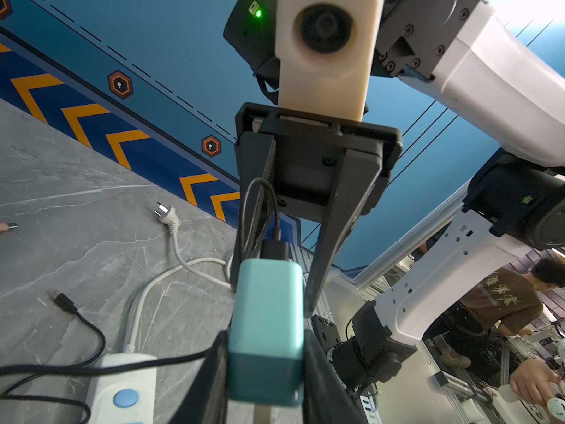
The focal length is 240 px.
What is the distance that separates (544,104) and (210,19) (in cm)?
46.2

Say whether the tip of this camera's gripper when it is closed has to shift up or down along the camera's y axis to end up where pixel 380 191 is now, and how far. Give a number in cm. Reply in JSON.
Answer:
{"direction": "up", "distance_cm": 6.1}

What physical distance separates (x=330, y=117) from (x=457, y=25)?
4.94 inches

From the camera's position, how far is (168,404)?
0.245 meters

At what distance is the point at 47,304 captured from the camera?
0.748 ft

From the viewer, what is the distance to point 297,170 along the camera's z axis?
155 millimetres

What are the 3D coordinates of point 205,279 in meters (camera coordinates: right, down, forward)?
(-0.130, 0.105, 0.392)

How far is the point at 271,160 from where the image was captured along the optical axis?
0.449 feet

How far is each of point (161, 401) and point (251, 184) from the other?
256 millimetres

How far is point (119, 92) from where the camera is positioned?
43.8 centimetres

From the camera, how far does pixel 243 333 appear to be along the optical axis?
84mm

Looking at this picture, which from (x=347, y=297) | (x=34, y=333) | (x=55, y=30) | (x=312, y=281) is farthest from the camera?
(x=347, y=297)

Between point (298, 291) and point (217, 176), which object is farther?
point (217, 176)

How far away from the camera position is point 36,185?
0.298 meters

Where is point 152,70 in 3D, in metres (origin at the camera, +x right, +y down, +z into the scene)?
(-0.248, -0.251, 0.429)

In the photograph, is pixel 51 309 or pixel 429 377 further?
pixel 429 377

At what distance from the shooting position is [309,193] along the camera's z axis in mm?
170

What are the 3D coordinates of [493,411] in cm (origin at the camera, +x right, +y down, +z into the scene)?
(63.1, 56.0, 77.0)

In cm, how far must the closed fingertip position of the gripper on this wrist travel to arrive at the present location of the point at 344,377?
40.5

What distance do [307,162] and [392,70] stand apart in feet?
0.348

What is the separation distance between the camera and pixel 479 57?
0.646 ft

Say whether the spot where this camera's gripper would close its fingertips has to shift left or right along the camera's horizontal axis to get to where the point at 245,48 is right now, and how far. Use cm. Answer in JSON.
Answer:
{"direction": "left", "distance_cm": 2.3}

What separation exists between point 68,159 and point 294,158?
1.374ft

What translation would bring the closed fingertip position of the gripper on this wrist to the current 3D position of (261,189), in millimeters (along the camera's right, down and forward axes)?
(-5, -60, 32)

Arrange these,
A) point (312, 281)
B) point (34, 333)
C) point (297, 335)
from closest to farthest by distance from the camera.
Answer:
point (297, 335), point (312, 281), point (34, 333)

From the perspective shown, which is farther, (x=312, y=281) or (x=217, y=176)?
(x=217, y=176)

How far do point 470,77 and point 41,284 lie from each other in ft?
1.459
